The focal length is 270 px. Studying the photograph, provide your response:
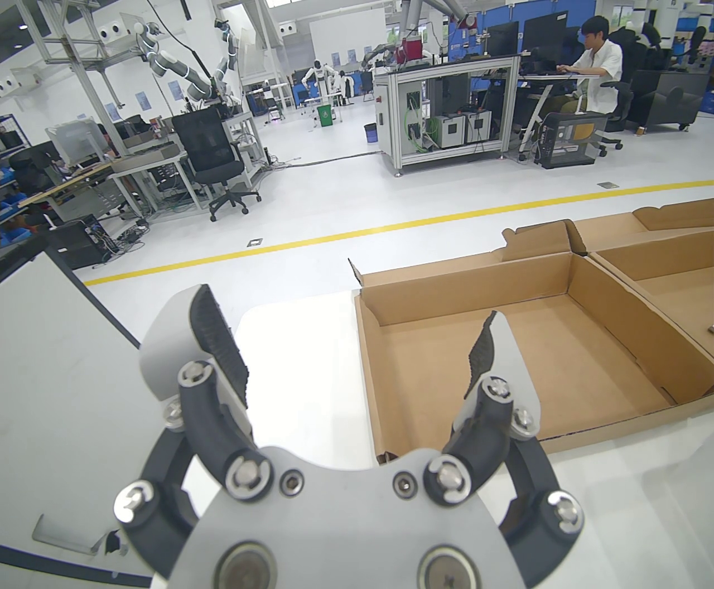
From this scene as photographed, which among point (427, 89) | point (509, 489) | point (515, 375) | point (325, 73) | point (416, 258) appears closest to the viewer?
point (515, 375)

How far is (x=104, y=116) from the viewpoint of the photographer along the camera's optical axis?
10.275 feet

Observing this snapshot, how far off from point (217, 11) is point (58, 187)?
130.27 inches

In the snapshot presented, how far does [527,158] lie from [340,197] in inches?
82.49

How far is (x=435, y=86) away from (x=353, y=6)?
362.6 cm

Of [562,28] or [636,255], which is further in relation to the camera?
[562,28]

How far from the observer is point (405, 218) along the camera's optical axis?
218.9 cm

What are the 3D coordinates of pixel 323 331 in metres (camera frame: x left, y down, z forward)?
(0.039, 0.053, 0.435)

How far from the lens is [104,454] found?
41.1cm

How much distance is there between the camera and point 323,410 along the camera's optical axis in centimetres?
32.9

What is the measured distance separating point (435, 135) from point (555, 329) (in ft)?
10.86

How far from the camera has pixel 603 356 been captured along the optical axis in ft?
0.99

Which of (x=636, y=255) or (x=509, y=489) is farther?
(x=636, y=255)

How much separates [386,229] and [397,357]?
1861 mm

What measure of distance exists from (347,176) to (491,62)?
179.3cm

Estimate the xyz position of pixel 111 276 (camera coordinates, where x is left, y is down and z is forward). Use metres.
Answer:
(2.162, -0.196, 2.341)

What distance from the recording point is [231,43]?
347.8cm

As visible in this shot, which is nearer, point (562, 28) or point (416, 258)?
point (416, 258)

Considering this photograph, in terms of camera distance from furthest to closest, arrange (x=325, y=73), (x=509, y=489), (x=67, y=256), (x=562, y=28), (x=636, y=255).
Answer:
(x=325, y=73)
(x=67, y=256)
(x=562, y=28)
(x=636, y=255)
(x=509, y=489)

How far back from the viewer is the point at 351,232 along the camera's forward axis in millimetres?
2155

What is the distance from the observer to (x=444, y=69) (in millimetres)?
2449

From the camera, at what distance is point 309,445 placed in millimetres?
299

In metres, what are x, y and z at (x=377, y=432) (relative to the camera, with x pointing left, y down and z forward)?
(-0.025, 0.113, 0.222)
